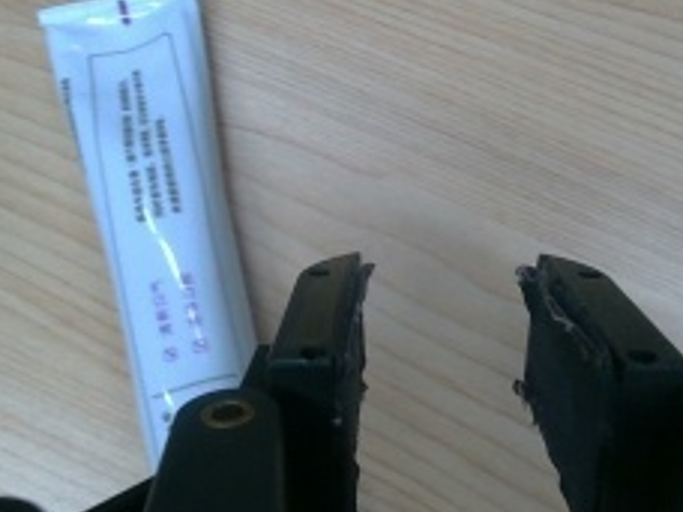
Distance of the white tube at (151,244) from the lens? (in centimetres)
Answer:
15.8
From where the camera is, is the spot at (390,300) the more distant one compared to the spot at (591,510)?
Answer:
Yes
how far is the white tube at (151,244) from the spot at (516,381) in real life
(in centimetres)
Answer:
9.7
